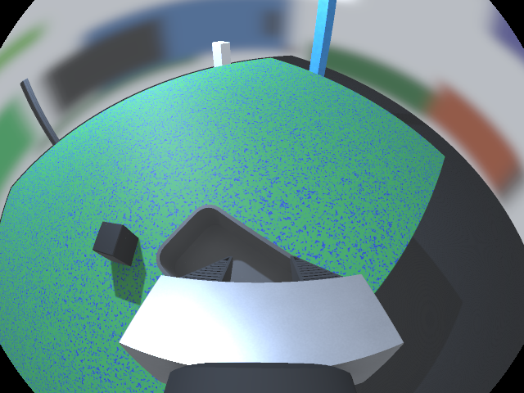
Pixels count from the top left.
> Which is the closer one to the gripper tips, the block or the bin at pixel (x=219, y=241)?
The bin is closer.
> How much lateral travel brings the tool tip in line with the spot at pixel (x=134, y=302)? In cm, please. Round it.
21cm to the left or so.
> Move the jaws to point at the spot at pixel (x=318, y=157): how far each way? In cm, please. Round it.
Shift 13cm to the right and 5cm up.
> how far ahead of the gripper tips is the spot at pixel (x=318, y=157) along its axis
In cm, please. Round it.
Still 32cm.
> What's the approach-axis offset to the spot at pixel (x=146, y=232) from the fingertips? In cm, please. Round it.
15cm or so.
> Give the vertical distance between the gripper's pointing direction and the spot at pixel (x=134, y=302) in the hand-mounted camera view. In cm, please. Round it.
15cm down in the tool frame.
